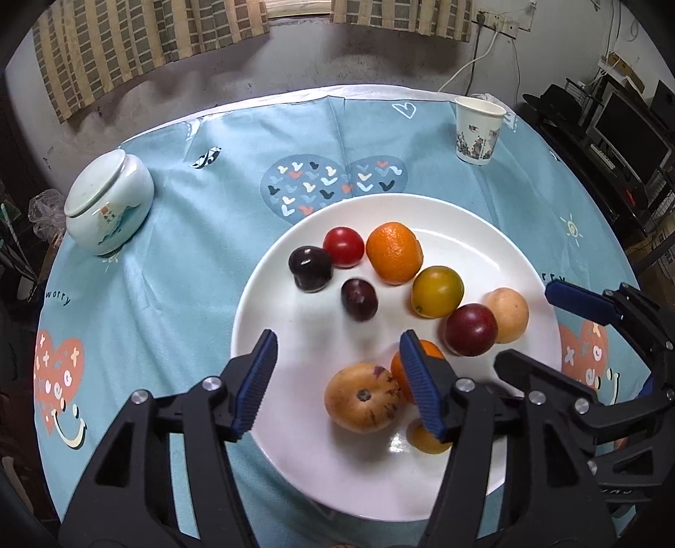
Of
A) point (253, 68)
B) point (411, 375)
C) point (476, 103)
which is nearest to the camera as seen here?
point (411, 375)

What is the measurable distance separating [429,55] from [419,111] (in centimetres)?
64.3

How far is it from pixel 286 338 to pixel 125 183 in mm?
247

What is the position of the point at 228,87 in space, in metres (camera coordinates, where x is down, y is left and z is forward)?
(-0.632, 0.381, 0.687)

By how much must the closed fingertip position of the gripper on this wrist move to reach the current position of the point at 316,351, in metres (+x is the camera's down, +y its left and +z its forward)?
(0.026, 0.015, 0.050)

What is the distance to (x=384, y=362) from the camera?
0.176 meters

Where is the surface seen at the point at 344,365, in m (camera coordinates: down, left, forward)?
(0.070, -0.005, 0.175)

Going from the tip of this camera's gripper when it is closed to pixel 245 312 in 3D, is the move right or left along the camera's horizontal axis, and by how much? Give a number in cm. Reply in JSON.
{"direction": "left", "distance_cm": 6.2}

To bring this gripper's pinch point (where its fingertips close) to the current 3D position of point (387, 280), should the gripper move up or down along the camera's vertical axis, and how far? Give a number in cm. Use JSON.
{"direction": "up", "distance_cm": 2.5}

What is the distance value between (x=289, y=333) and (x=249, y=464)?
10.5 cm

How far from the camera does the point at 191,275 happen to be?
0.214 meters

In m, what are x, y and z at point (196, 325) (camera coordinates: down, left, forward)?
(0.049, 0.119, 0.192)

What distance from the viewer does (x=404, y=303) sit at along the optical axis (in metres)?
0.198

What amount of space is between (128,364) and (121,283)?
91 mm

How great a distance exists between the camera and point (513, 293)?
0.169 m

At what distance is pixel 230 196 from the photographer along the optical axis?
0.262 metres

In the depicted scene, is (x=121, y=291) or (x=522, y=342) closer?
(x=522, y=342)

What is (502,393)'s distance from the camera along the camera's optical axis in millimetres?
157

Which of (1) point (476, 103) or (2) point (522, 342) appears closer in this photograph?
(2) point (522, 342)

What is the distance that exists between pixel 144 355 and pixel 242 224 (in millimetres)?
160

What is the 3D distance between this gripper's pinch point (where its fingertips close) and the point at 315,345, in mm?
59

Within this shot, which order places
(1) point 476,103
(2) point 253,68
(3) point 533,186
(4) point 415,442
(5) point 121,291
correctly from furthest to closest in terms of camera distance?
(2) point 253,68, (3) point 533,186, (1) point 476,103, (5) point 121,291, (4) point 415,442

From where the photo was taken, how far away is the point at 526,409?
0.054 m

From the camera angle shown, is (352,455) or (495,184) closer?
(352,455)

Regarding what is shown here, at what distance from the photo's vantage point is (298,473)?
0.116 metres

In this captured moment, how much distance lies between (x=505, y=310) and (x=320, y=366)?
0.473 feet

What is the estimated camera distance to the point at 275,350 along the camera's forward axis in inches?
4.32
